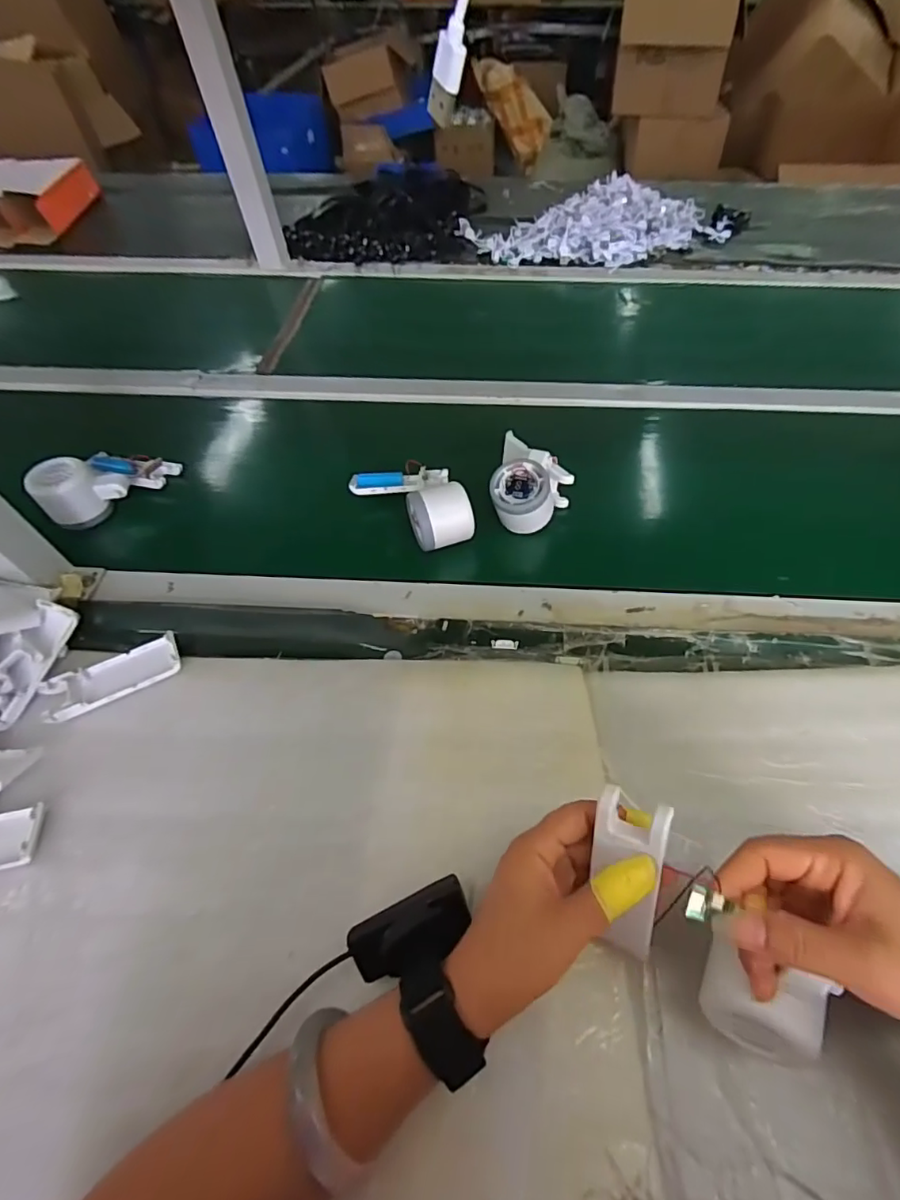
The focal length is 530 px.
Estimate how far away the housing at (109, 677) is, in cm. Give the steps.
Edge pixels: (49, 704), (178, 653)
True size ≈ 11.6 cm
Size in pixels = √((178 − 49)² + (704 − 653)²) = 139 px
Distance from the camera = focal length × true size / size in pixels = 530 × 11.6 / 139 = 44.2 cm
